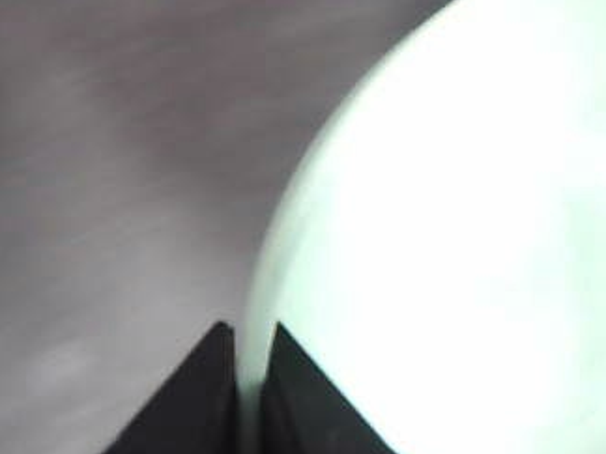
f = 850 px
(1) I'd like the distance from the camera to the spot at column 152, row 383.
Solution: 25.3 centimeters.
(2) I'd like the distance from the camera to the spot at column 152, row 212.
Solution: 25.7 centimeters.
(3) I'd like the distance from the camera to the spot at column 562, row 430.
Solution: 17.0 centimeters.
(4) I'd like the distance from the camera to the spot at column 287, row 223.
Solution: 10.7 centimeters.
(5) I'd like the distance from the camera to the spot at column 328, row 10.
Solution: 27.7 centimeters.
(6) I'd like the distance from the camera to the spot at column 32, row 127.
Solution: 25.1 centimeters.
